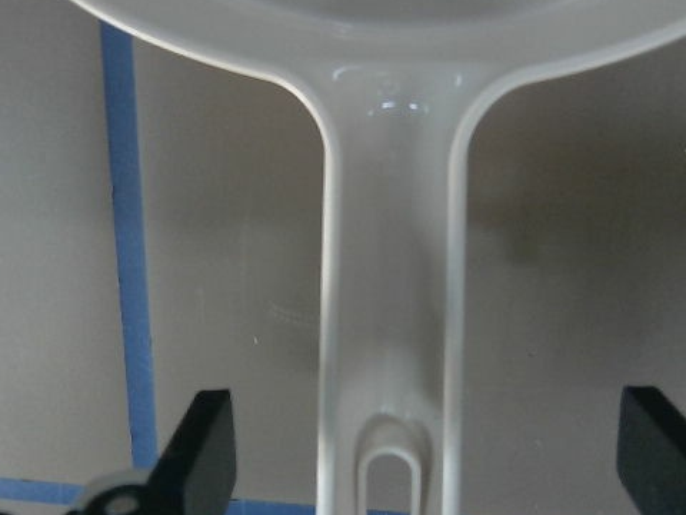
**What is the depth value of the point at (22, 245) (m)? A rough figure will do.**
0.23

**Can you tell how far the point at (622, 263) is from the camera (m)? A rough figure will do.**
0.21

**Is the point at (27, 279) nearer to the camera than the point at (499, 62), or the other way round?**
point at (499, 62)

**Determine the distance from the point at (27, 279) to the point at (499, 62). Answer in m. A rough figure will do.**
0.17

**Please identify which of the point at (409, 212) and the point at (75, 439) is nearest the camera.**
point at (409, 212)

**Would the point at (0, 89) be more than 0.1 m from the camera in this shot?**
Yes

